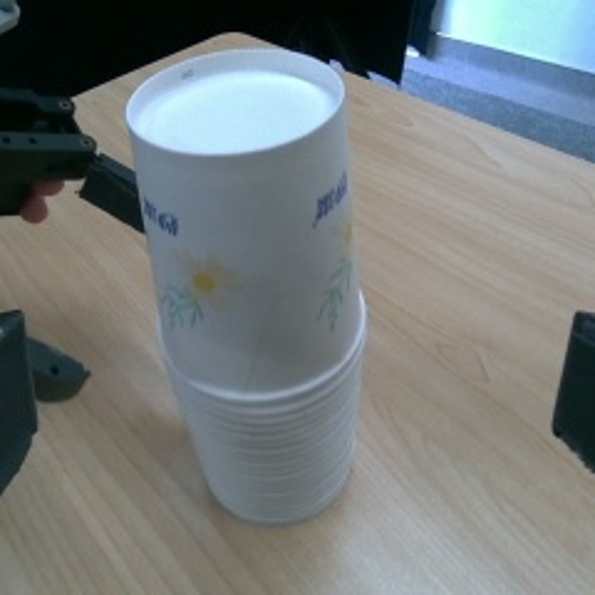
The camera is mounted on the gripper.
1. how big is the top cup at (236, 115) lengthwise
Approximately 4 inches.
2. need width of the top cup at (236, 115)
About 2 inches across.
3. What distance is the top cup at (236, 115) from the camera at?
It's roughly 5 inches from the lens.
